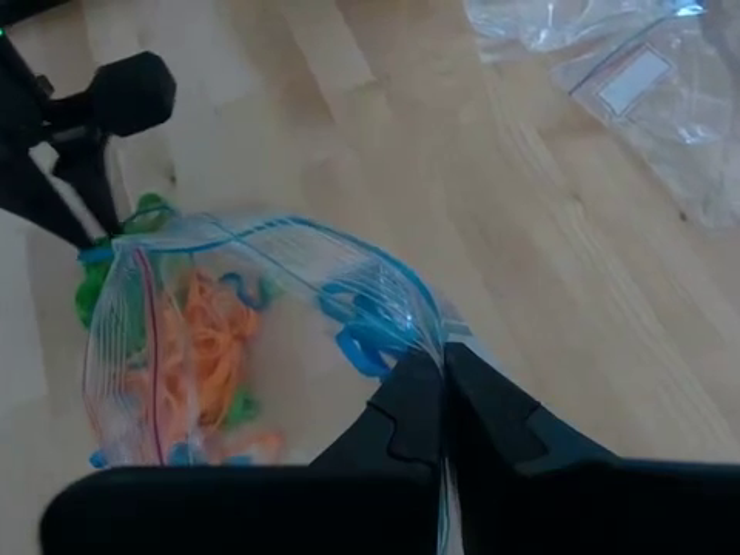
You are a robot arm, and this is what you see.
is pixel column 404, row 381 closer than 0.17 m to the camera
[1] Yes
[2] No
1

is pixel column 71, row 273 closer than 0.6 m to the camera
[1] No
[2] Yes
2

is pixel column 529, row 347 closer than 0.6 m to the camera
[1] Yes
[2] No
1

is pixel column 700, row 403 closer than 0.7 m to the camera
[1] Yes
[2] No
1

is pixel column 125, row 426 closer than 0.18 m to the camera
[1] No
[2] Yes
1

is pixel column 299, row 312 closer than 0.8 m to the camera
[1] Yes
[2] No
1

